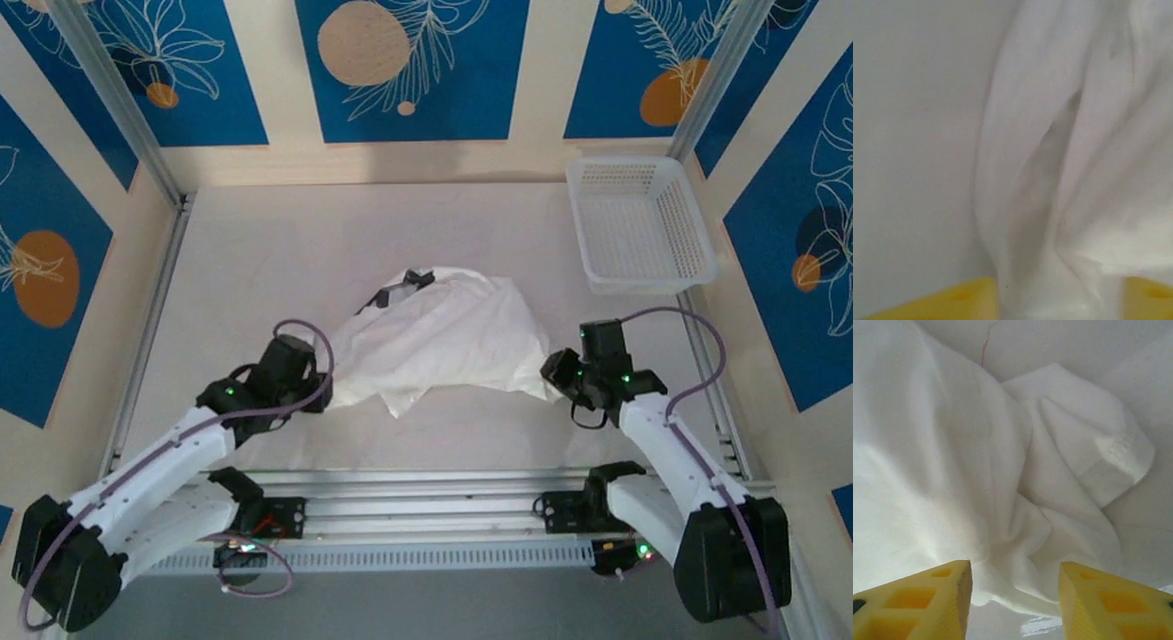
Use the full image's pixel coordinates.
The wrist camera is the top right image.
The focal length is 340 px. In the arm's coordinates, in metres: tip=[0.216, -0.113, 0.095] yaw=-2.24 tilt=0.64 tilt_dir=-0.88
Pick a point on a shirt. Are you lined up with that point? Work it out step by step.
Shirt: at (1063, 221)
Spot straight below the gripper: (1035, 264)
Offset right in the picture ≈ 0.014 m
Offset up in the picture ≈ 0.020 m
Picture right, in the arm's axes = (cos(yaw), sin(yaw)) = (cos(-2.24), sin(-2.24)) = (-0.620, -0.784)
Picture up, in the arm's axes = (-sin(yaw), cos(yaw)) = (0.784, -0.620)
Move = offset right * picture right + offset up * picture up = 0.014 * (-0.620, -0.784) + 0.020 * (0.784, -0.620) = (0.007, -0.023) m
New position = tip + move = (0.216, -0.113) + (0.007, -0.023) = (0.223, -0.136) m
Distance to move = sqrt(0.007^2 + (-0.023)^2) = 0.024 m
Lined up (within 0.02 m)? 0.024 >= 0.02, so no
